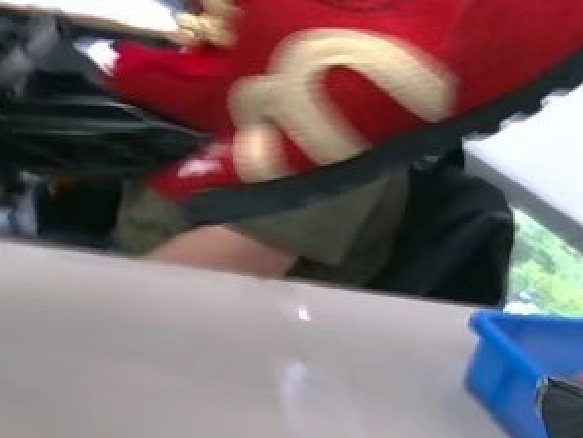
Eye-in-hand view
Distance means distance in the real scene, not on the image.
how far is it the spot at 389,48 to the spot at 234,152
about 5.4 cm

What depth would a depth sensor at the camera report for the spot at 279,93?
about 24.7 cm

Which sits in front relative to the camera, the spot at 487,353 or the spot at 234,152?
the spot at 234,152

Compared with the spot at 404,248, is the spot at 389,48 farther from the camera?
no

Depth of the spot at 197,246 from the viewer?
about 87.9 cm

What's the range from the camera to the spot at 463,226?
about 90.7 cm

